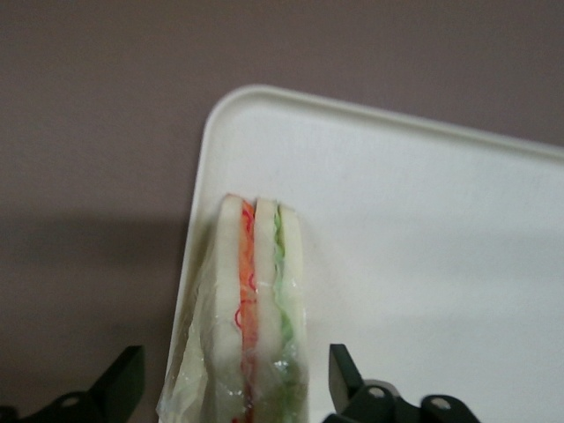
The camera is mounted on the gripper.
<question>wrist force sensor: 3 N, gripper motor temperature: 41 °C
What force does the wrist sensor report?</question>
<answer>3 N</answer>
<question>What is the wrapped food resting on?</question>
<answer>On a white tray</answer>
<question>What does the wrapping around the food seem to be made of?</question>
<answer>It seems to be made of thin, clear plastic.</answer>
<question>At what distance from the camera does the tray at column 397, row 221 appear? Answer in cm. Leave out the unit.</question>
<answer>23.2</answer>
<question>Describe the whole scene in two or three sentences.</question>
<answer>A wrapped sandwich with white bread and red and green layers of filling lies near the edge of a white tray. The tray rests on a plain brownish surface. Two black gripper fingers reach in from the bottom of the view.</answer>
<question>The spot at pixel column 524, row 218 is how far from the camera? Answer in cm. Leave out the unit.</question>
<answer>24.4</answer>
